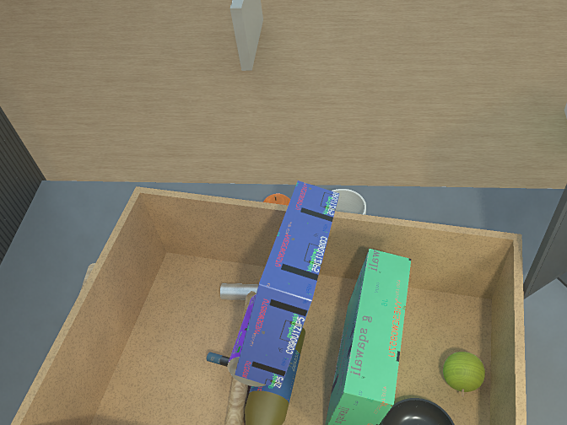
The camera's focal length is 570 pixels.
Which is at a greater distance from the camera, point (379, 397) or the battery at (218, 358)? Tell me briefly.
The more distant is the battery at (218, 358).
Which is farther from the spot the photo was taken from, the box at (287, 286) or point (459, 259)? Tell me briefly.
Farther: point (459, 259)
How far does point (202, 254) lie from the point of view of this shot? A rough figure will do. Tell me briefly.
Approximately 103 cm.
Find the distance between point (206, 318) and the camera. A rough figure will do. Tell me briefly.
Around 96 cm.
Depth-wise, which is further back, point (429, 326) or point (278, 277)? Tell me briefly.
It's point (429, 326).
please estimate depth for point (240, 298)
A rough figure will do. Tell me briefly.
96 cm.
Roughly how far is the box at (287, 286) from the battery at (218, 358) in the actual scene? A rough figure will do. Tell me briefly.
31 cm
